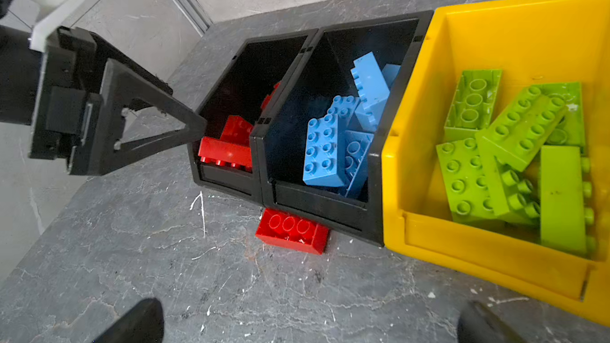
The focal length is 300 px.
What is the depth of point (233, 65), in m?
0.377
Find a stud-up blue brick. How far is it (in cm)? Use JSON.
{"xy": [325, 158], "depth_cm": 25.8}
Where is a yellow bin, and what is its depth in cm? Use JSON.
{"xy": [572, 35], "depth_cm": 21.9}
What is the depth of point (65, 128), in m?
0.183
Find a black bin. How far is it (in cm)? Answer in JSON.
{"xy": [391, 37], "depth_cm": 27.9}
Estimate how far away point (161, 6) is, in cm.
74.6
